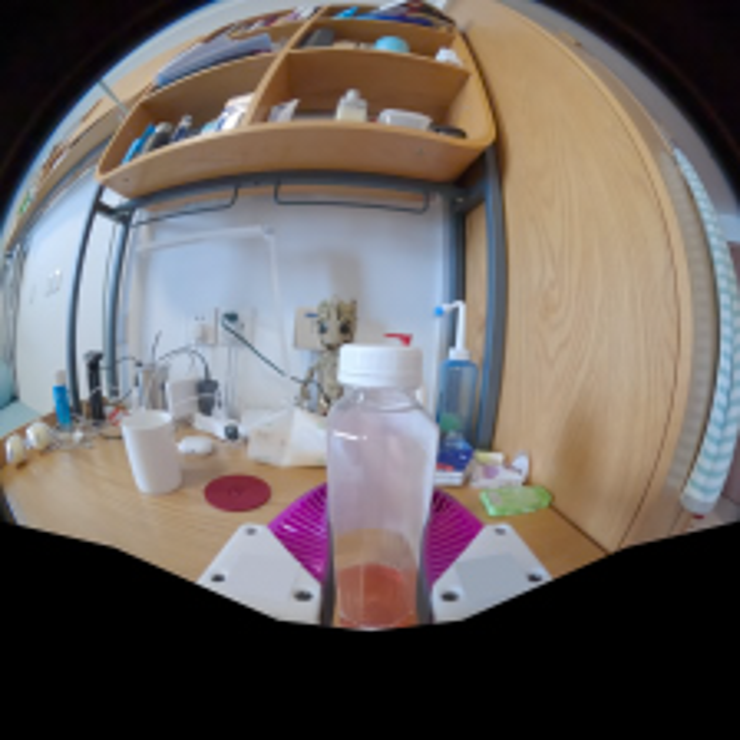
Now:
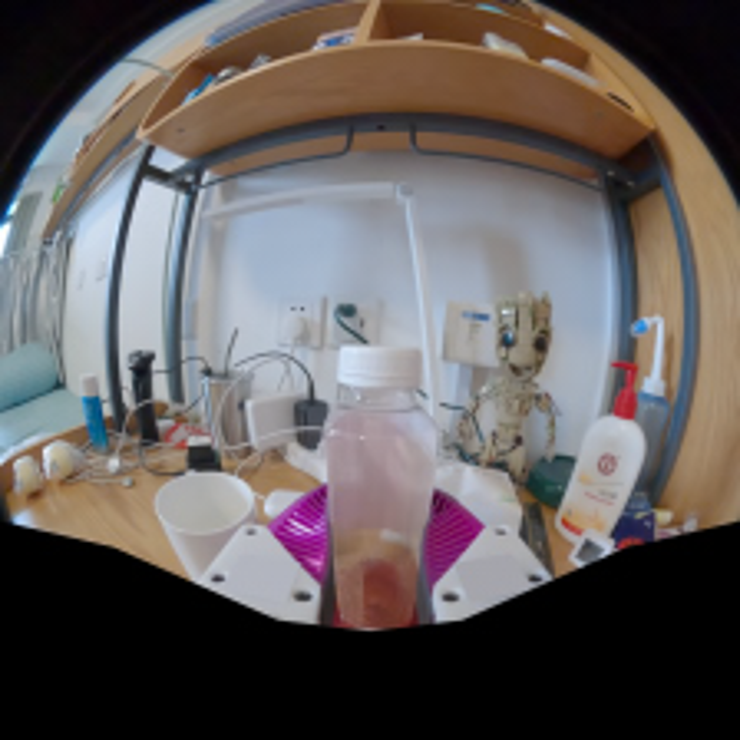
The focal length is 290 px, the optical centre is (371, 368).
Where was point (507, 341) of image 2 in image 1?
[323, 329]
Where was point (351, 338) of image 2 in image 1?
[233, 338]
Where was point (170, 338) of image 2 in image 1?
[108, 343]
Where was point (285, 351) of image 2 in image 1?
[191, 348]
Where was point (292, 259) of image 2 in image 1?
[195, 280]
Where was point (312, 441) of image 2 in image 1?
[207, 406]
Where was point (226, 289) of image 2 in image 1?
[149, 303]
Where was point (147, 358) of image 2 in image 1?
[97, 357]
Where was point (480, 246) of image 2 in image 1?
[325, 264]
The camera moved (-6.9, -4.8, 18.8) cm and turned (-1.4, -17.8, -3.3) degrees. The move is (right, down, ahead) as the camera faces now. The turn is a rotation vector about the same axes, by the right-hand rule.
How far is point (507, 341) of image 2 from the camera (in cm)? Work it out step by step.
In image 1: (323, 329)
Lens distortion: too large to triangulate
Estimated depth ~ 27.1 cm
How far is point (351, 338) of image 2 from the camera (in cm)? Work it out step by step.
In image 1: (233, 338)
Lens distortion: too large to triangulate
Estimated depth ~ 44.9 cm
